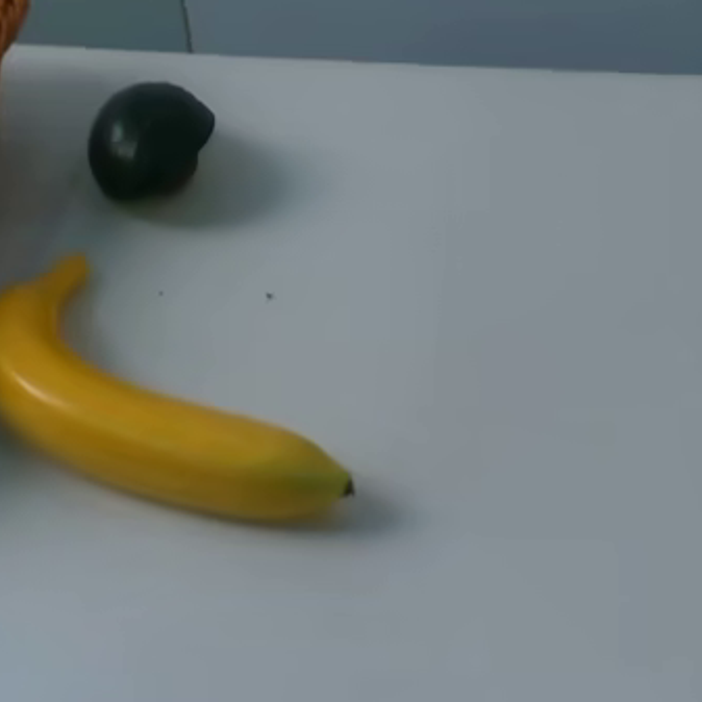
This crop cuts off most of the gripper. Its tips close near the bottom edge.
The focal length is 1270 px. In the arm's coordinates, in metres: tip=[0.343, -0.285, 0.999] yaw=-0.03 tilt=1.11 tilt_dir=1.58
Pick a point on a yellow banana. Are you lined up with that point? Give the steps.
Yellow banana: at (140, 417)
Where the gripper would land if lowered vertically: below the picture
Error right in the picture ~ -0.088 m
Error up in the picture ~ 0.231 m
Picture right, in the arm's axes = (cos(yaw), sin(yaw)) = (cos(-0.03), sin(-0.03)) = (1.000, -0.030)
Picture up, in the arm's axes = (-sin(yaw), cos(yaw)) = (0.030, 1.000)
Move = error right * picture right + error up * picture up = -0.088 * (1.000, -0.030) + 0.231 * (0.030, 1.000) = (-0.081, 0.234) m
New position = tip + move = (0.343, -0.285) + (-0.081, 0.234) = (0.262, -0.051) m
Length of the move = sqrt((-0.081)**2 + 0.234**2) = 0.248 m
Lined up (within 0.02 m)? 0.248 >= 0.02, so no
